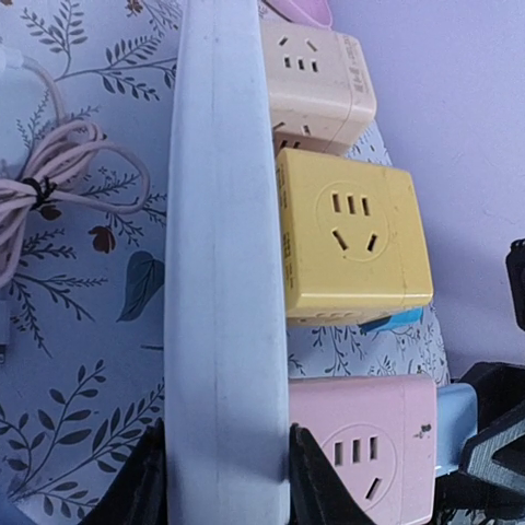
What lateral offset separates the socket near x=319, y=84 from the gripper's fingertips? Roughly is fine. It's 0.04 m to the right.
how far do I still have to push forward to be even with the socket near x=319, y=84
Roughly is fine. The socket near x=319, y=84 is 0.10 m ahead.
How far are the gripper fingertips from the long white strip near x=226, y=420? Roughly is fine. Close to 0.02 m.
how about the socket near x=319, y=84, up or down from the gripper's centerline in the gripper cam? Nudge it up.
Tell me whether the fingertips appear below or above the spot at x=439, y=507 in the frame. The fingertips appear above the spot at x=439, y=507 in the frame.
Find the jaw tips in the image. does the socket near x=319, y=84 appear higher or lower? The socket near x=319, y=84 is higher in the image.
